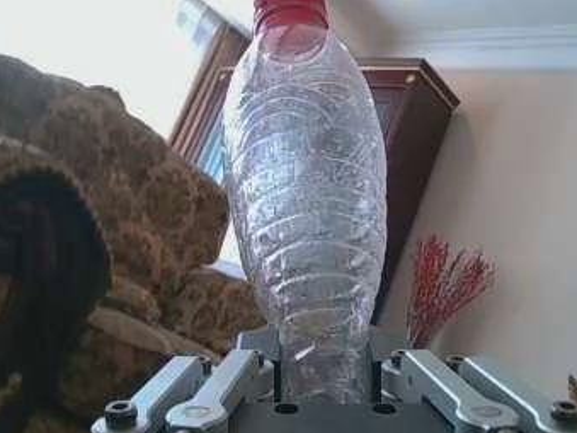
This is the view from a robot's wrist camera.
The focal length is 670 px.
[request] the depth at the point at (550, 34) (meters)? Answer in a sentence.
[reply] The point at (550, 34) appears at a camera distance of 3.342 m.
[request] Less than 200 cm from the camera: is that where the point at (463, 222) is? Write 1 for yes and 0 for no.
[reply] 0
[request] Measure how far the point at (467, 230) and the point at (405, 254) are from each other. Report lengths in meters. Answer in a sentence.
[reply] The 3D distance between the point at (467, 230) and the point at (405, 254) comes to 0.334 m.
